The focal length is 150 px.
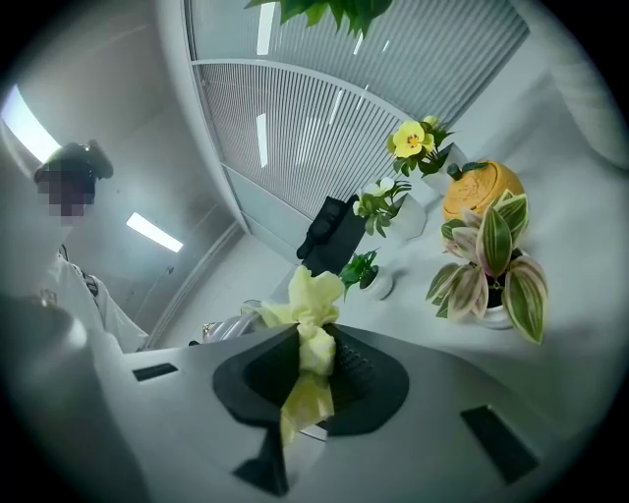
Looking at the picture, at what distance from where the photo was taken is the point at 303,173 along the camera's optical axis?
1011 millimetres

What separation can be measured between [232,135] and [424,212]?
1554 millimetres

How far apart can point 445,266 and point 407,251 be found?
0.196 metres

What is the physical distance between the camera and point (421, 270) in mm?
201

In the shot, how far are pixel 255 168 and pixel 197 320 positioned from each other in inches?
133.94

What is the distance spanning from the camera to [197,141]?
1360 mm

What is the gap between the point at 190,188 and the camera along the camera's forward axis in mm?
1959

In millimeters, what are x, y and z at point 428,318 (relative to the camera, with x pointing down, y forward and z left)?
(80, 139, -137)

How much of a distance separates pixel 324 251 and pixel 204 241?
304.0 cm

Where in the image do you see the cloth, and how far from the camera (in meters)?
(314, 304), 0.105 meters

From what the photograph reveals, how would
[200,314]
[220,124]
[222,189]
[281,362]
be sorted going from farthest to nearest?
[200,314]
[222,189]
[220,124]
[281,362]

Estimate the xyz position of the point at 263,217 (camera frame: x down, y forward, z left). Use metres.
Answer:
(-0.511, 2.193, 0.747)

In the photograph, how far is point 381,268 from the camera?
0.245m

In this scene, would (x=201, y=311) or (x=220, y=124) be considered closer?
(x=220, y=124)

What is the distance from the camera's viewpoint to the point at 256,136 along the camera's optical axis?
0.925 meters

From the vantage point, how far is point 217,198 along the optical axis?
8.432 feet

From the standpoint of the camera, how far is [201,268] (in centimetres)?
291.9

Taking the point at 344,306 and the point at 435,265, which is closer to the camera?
the point at 435,265
